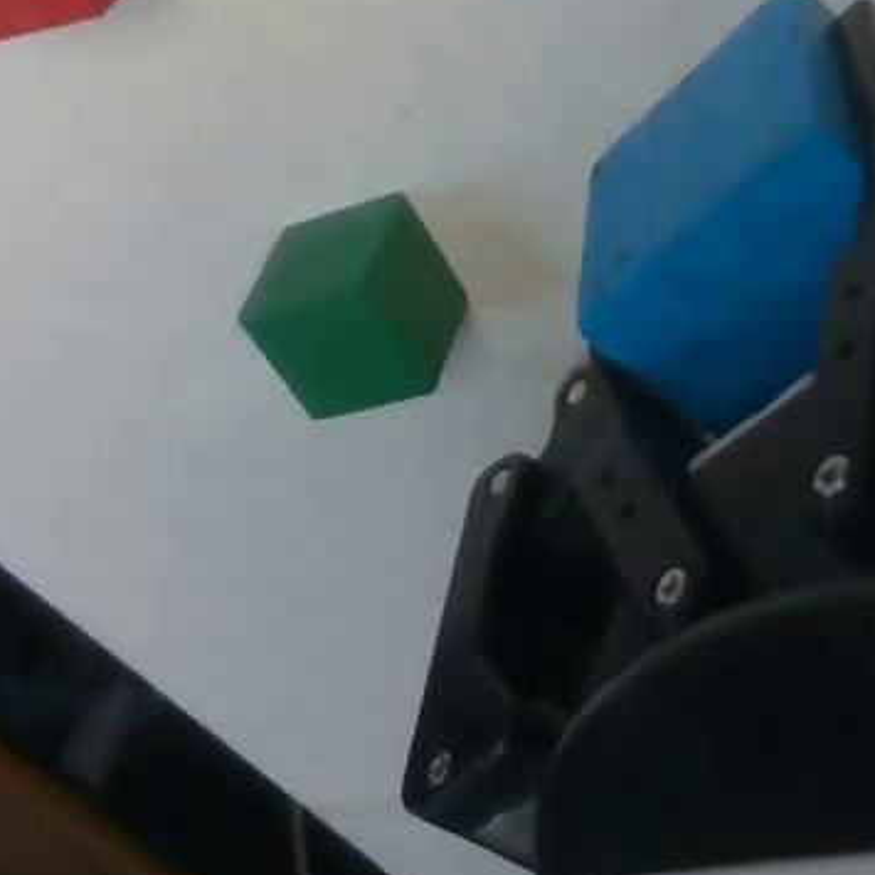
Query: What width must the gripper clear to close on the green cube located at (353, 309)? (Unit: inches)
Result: 2.6 inches.
